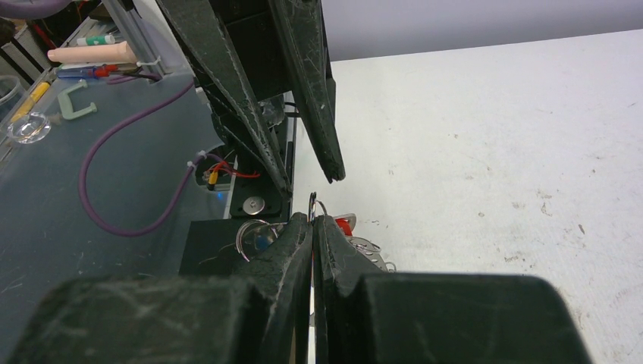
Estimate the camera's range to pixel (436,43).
Approx. 66.2 cm
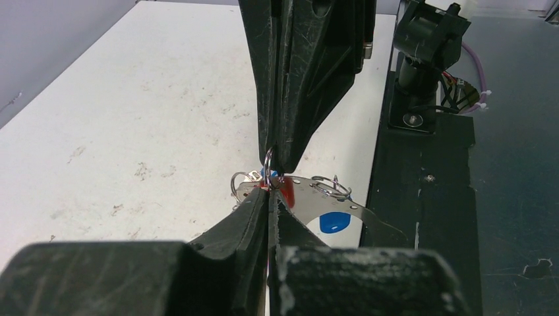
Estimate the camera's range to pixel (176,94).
Approx. 55.7 cm
